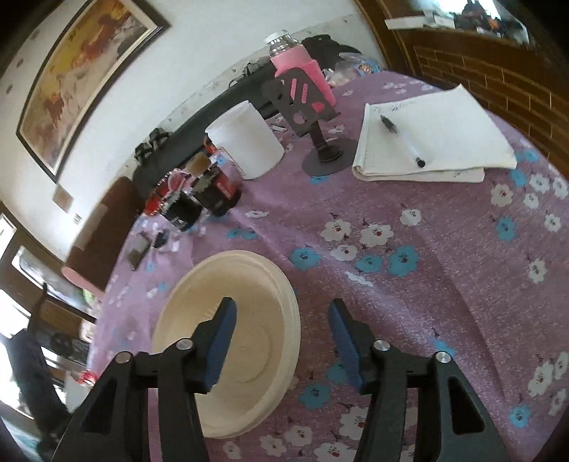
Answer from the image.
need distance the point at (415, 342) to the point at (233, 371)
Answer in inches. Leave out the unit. 5.3
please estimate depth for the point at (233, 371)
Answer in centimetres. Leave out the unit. 15.1
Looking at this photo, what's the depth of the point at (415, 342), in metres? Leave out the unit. 0.106
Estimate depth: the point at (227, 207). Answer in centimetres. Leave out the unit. 30.0
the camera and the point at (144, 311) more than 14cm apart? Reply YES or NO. YES
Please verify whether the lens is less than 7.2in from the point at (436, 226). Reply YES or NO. YES
